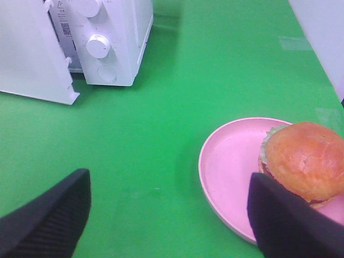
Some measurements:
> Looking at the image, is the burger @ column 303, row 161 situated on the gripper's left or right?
right
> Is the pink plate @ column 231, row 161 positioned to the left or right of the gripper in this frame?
right
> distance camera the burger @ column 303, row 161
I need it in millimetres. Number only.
313
